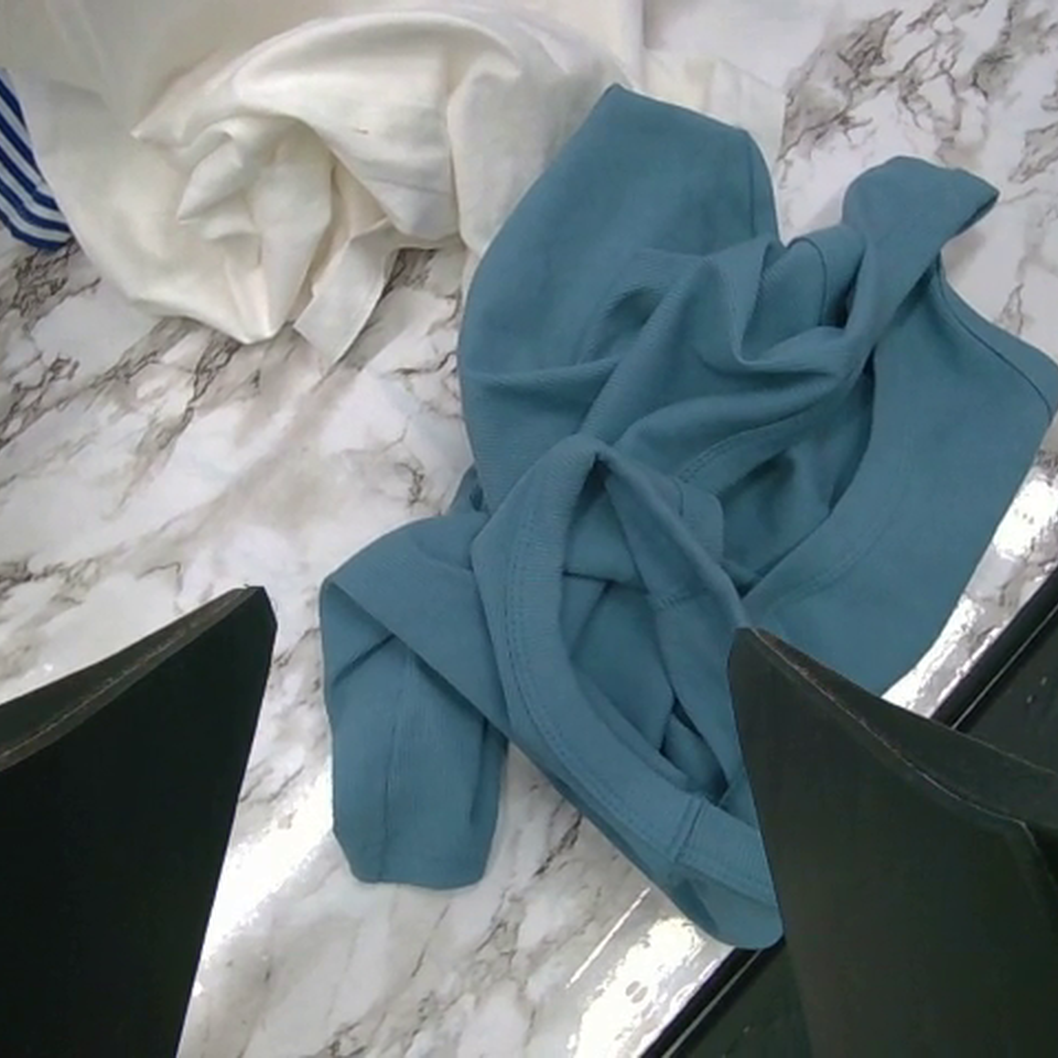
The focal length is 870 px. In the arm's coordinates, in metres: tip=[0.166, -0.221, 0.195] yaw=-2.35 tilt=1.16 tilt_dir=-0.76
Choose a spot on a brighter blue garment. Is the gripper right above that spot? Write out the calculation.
Brighter blue garment: at (735, 428)
Going straight down, the gripper lands at: (522, 716)
Offset right in the image ~ 0.074 m
Offset up in the image ~ 0.097 m
Image right, in the arm's axes = (cos(yaw), sin(yaw)) = (cos(-2.35), sin(-2.35)) = (-0.703, -0.711)
Image up, in the arm's axes = (-sin(yaw), cos(yaw)) = (0.711, -0.703)
Move = offset right * image right + offset up * image up = 0.074 * (-0.703, -0.711) + 0.097 * (0.711, -0.703) = (0.017, -0.121) m
Goal = tip + move = (0.166, -0.221) + (0.017, -0.121) = (0.183, -0.342) m
Distance to move = sqrt(0.017**2 + (-0.121)**2) = 0.122 m
Lined up (within 0.02 m)? 0.122 >= 0.02, so no
